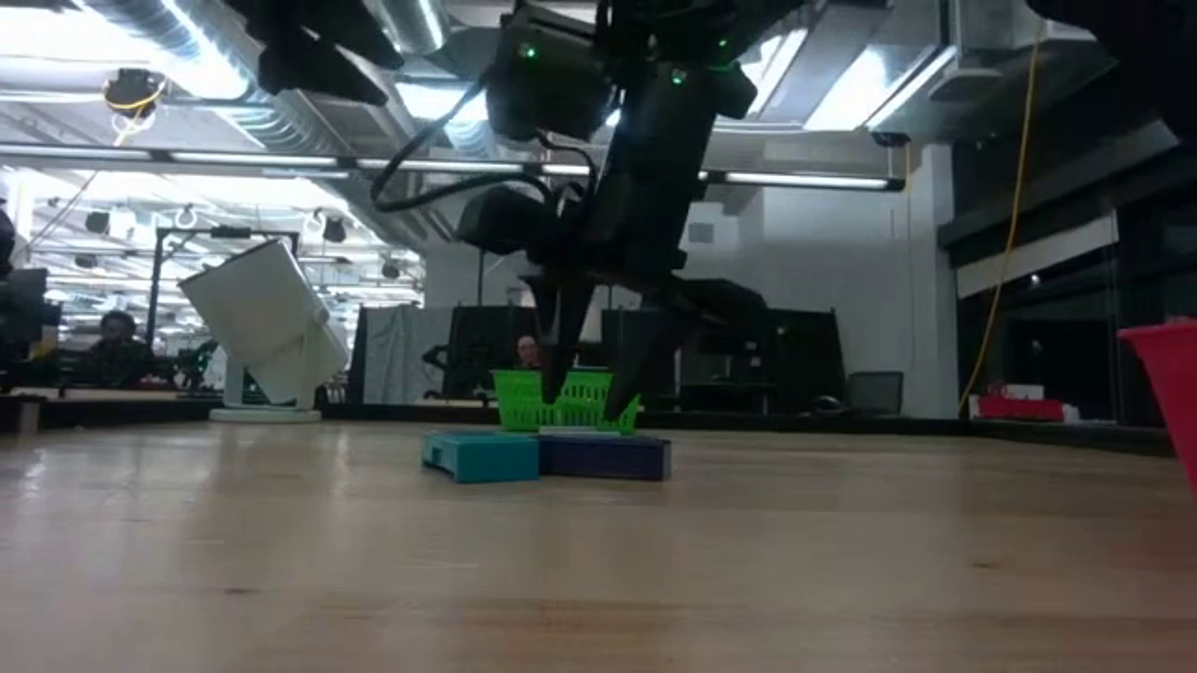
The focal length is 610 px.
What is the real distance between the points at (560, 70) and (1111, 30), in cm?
35.6
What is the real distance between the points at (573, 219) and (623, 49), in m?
0.106
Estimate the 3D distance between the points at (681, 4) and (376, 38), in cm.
24.3
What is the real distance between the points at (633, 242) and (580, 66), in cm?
10.4
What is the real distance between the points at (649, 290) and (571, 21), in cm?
16.7
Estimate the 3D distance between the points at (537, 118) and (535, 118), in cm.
0.1
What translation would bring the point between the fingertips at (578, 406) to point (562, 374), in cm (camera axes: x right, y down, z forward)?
-0.9, -2.0, -1.8
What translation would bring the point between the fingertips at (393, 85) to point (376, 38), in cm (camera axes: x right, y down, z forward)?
0.1, -1.8, -4.0
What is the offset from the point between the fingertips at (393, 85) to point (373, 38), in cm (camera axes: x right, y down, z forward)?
-0.1, -1.7, -4.2
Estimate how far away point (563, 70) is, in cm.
34.1
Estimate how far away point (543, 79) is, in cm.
34.3
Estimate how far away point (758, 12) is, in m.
0.360
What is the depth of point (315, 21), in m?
0.422
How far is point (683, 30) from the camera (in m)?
0.353
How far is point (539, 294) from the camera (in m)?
0.357
